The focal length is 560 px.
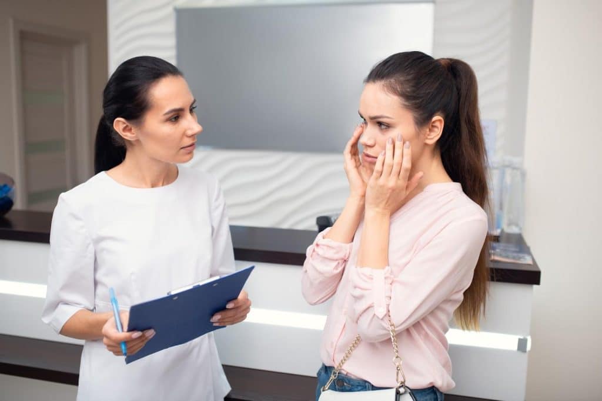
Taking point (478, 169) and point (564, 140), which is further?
point (564, 140)

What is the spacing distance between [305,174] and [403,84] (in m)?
2.78

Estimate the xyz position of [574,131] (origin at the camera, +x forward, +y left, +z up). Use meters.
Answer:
(2.52, -1.24, 0.31)

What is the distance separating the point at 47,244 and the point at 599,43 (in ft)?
8.16

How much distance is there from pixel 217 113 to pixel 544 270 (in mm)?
2540

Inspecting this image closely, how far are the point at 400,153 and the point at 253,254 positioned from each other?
0.86m

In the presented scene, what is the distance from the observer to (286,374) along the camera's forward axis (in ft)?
6.59

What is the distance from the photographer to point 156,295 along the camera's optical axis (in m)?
1.56

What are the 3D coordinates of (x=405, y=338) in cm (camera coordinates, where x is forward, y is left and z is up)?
(132, -25, -33)

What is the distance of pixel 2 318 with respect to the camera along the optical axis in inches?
90.1

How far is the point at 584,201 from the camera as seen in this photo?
254 centimetres

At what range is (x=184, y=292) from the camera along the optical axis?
1.30 meters

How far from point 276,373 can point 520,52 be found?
2.51 m

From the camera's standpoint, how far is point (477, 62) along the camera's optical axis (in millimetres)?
3605

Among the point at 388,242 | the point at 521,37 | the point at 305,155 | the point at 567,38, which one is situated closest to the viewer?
the point at 388,242

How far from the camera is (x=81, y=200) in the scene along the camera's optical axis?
1.52 m

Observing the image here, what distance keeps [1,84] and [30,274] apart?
3379mm

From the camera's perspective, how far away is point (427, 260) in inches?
48.2

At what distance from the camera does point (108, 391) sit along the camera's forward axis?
5.13 feet

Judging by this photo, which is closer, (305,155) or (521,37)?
(521,37)

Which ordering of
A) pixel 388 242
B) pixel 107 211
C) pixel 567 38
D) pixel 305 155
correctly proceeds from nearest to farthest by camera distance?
pixel 388 242
pixel 107 211
pixel 567 38
pixel 305 155

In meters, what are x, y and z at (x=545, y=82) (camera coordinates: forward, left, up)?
(2.54, -1.12, 0.54)

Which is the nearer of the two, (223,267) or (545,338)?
(223,267)
